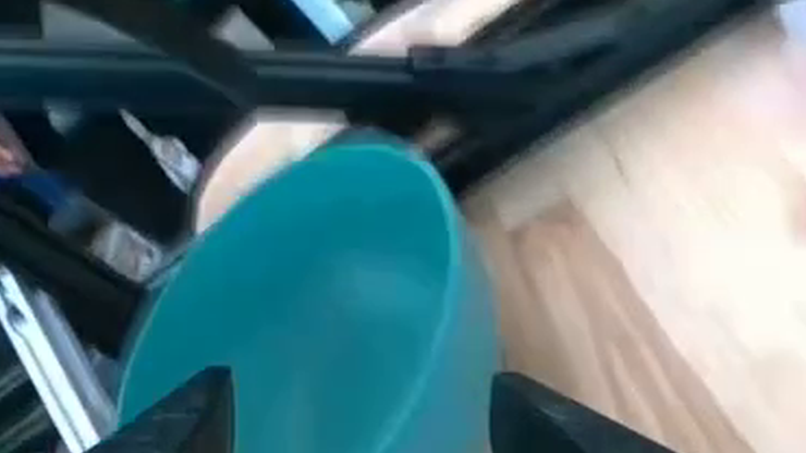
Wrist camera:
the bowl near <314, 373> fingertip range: 17.6 cm
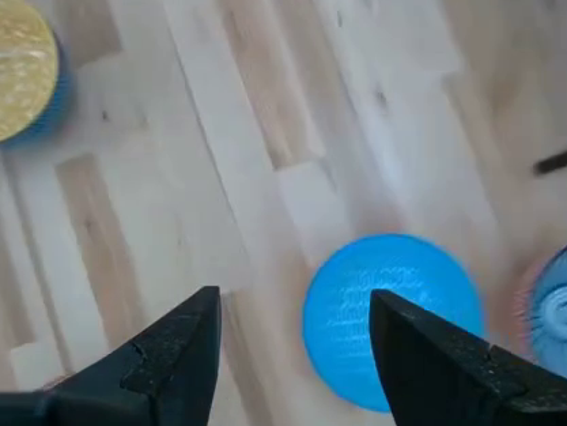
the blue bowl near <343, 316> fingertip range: 19.2 cm
